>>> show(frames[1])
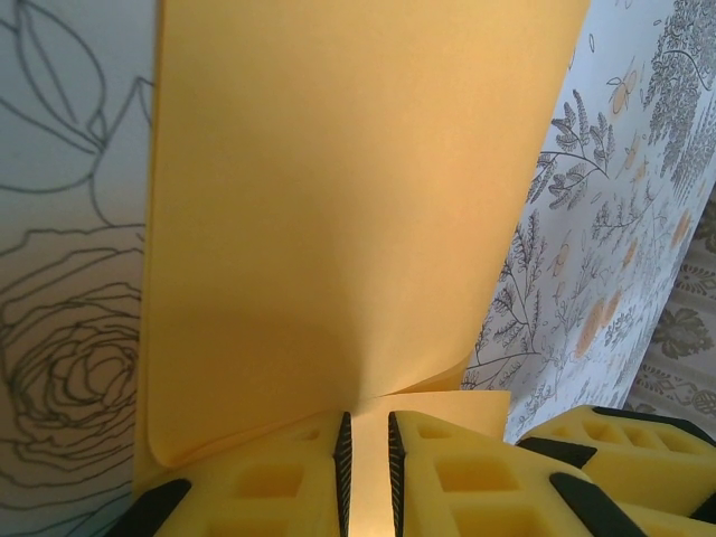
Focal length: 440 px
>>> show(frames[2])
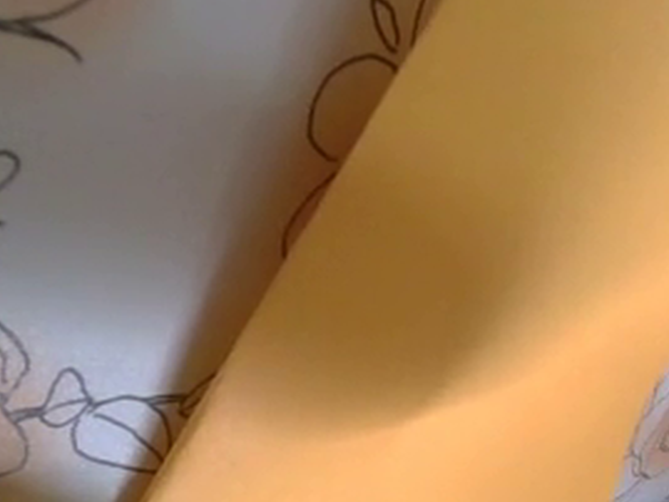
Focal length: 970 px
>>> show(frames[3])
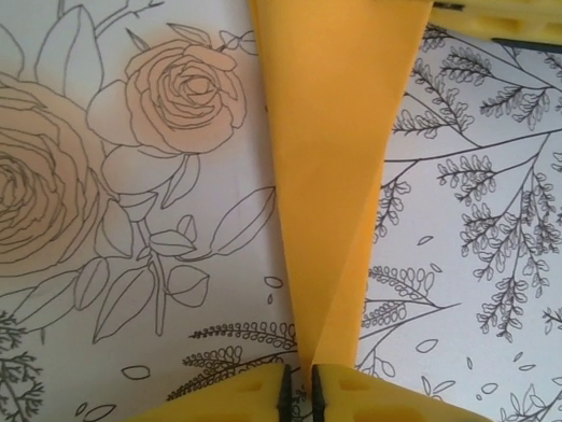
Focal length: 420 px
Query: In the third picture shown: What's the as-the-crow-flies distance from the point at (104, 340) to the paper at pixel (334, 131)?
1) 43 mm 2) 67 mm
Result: 2
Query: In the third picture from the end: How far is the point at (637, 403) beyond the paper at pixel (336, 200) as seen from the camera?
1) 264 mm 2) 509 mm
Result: 2
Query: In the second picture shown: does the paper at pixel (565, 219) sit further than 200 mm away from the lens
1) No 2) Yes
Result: 1
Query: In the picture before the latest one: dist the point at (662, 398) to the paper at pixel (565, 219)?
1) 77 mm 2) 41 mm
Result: 1
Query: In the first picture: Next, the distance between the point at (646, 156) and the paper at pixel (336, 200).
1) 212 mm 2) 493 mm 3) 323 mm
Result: 1
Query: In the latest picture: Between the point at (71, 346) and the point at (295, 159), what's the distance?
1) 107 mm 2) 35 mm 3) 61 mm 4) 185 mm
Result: 3
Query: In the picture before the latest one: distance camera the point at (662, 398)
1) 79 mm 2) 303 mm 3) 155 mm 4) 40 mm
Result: 3
